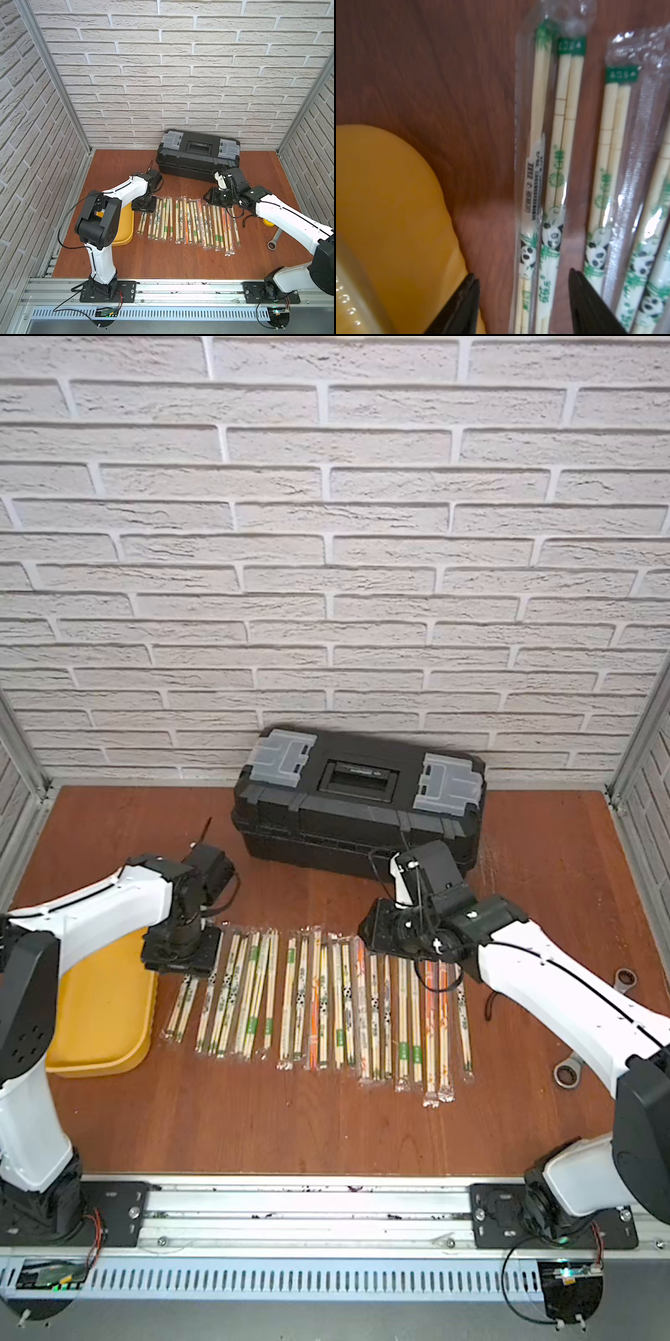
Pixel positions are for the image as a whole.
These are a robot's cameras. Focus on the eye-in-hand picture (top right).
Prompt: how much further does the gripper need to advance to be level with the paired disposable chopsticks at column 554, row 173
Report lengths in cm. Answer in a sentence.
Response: The fingertips would draw even with the paired disposable chopsticks at column 554, row 173 after a forward move of 2.5 centimeters.

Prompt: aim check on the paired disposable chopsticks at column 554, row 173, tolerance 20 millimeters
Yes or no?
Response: No.

